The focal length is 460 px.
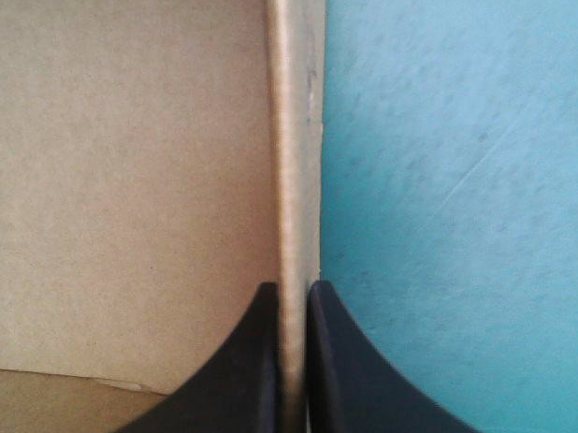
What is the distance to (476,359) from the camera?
0.207 metres

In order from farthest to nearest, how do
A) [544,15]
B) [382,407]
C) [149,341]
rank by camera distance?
[149,341], [544,15], [382,407]

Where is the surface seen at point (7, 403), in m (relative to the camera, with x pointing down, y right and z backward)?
(0.083, -0.126, -0.212)

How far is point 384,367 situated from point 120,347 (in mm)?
172

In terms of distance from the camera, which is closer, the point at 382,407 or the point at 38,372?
the point at 382,407

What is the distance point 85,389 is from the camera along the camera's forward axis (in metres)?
0.222

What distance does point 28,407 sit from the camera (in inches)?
8.29

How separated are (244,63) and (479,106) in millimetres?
96

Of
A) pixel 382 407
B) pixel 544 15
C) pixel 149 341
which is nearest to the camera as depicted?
pixel 382 407

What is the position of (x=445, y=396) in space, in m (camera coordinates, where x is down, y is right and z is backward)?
(0.080, 0.070, -0.211)

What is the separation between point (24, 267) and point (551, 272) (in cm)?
23.5

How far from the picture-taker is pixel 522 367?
205 millimetres

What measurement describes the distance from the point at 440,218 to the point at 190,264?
4.36 inches

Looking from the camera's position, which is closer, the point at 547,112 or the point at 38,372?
the point at 547,112

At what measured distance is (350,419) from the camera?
6.5 centimetres

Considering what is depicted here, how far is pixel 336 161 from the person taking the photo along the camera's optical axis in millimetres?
197

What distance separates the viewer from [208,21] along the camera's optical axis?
184 millimetres

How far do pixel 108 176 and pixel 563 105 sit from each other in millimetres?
191

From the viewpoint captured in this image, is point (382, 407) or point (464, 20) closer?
point (382, 407)

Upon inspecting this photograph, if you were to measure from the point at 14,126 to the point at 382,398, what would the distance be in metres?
0.203

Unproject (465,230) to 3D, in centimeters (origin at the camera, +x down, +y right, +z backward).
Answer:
(0.6, 7.4, -19.6)

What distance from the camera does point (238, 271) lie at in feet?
0.671

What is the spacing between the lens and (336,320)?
9.9cm
